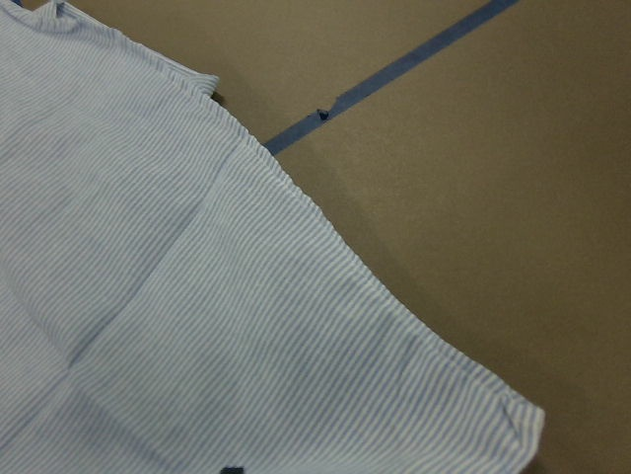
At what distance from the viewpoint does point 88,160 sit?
234 mm

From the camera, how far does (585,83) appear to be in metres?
0.211

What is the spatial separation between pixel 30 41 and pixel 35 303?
158 mm

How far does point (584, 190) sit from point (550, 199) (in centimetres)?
1.4

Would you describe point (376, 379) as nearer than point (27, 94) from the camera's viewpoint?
Yes

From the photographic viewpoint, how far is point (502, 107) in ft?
0.704

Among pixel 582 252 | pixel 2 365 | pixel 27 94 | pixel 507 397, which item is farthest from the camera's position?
pixel 27 94

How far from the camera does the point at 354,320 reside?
0.570 ft

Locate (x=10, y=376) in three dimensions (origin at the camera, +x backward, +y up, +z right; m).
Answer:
(-0.200, -0.062, -0.135)

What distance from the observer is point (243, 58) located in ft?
0.879

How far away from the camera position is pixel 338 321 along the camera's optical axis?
17.5cm

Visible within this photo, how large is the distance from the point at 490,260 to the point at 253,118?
0.142 m

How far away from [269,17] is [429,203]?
0.532 feet

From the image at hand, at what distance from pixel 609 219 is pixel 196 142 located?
0.187 metres

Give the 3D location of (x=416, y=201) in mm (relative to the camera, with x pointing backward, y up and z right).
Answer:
(-202, 15, 44)

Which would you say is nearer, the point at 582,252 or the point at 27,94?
the point at 582,252

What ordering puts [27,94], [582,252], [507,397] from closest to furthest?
[507,397], [582,252], [27,94]

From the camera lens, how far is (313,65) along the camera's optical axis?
0.829ft

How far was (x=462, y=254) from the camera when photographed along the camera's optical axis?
0.617ft

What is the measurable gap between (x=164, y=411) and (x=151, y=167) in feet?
0.384

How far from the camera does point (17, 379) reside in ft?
0.652

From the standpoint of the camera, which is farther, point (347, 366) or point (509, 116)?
point (509, 116)

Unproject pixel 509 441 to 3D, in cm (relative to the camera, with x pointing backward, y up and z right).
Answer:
(-15.3, -6.9, 6.5)
